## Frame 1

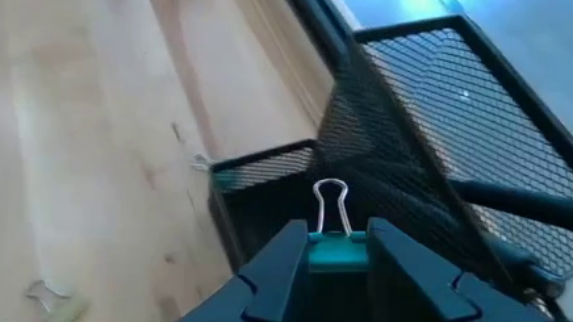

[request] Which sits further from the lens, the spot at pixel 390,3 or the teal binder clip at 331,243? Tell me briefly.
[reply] It would be the spot at pixel 390,3.
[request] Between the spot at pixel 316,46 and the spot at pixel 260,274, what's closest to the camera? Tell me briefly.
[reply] The spot at pixel 260,274 is closer.
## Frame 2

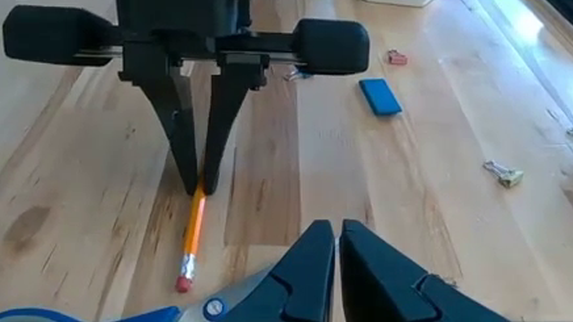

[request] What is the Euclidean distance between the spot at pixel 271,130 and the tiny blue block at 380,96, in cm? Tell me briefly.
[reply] It comes to 9.5 centimetres.
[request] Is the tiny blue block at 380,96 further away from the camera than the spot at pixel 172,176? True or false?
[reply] True
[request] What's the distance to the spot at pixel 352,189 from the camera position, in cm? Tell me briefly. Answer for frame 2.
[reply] It's about 27.4 centimetres away.
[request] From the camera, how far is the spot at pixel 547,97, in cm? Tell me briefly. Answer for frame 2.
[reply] 36.4 centimetres.
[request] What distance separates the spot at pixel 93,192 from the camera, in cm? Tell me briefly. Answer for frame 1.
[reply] The depth is 21.1 centimetres.
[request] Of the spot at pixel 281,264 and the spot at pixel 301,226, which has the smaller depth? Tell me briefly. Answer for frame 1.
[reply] The spot at pixel 281,264, by the look of it.
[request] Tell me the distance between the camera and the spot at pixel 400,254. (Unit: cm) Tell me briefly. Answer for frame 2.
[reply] Somewhere near 8.4 centimetres.
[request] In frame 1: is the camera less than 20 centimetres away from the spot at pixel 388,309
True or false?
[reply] True
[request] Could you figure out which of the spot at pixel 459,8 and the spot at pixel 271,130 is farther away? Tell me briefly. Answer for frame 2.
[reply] The spot at pixel 459,8.
